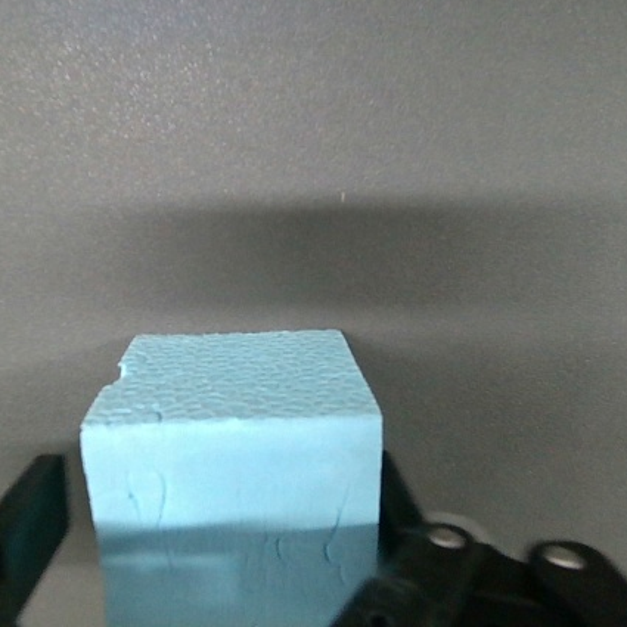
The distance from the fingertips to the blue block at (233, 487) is 66mm.
